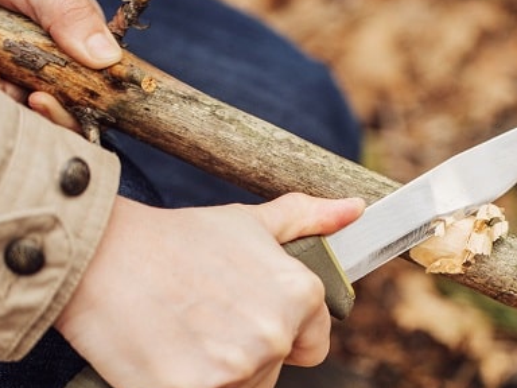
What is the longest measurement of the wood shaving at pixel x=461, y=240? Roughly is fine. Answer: ~4 centimeters
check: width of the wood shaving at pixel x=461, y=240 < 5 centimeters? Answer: yes
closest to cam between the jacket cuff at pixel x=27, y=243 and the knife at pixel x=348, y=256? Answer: the jacket cuff
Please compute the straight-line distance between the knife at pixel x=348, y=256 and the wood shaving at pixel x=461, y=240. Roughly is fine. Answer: ~5 centimeters
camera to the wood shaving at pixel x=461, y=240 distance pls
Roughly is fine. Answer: ~38 centimeters
